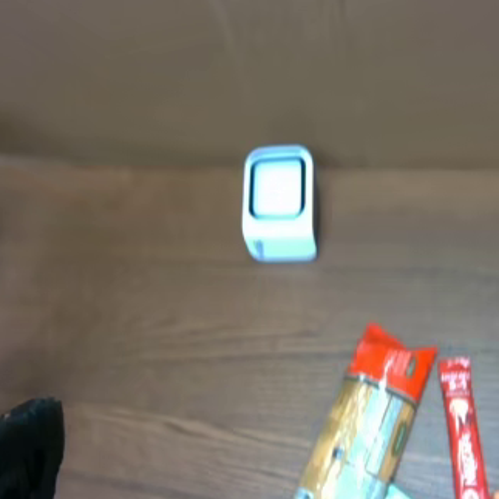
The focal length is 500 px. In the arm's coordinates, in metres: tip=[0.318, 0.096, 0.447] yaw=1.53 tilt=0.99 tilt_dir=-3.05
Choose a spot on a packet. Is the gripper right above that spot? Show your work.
Packet: pixel (349, 470)
Where the gripper would land: below the picture
Offset right in the picture ~ -0.037 m
Offset up in the picture ~ 0.047 m
Picture right, in the arm's axes = (cos(yaw), sin(yaw)) = (cos(1.53), sin(1.53)) = (0.041, 0.999)
Picture up, in the arm's axes = (-sin(yaw), cos(yaw)) = (-0.999, 0.041)
Move = offset right * picture right + offset up * picture up = -0.037 * (0.041, 0.999) + 0.047 * (-0.999, 0.041) = (-0.048, -0.035) m
Target = tip + move = (0.318, 0.096) + (-0.048, -0.035) = (0.270, 0.061) m
Length of the move = sqrt((-0.048)**2 + (-0.035)**2) = 0.059 m
Lined up (within 0.02 m)? 0.059 >= 0.02, so no
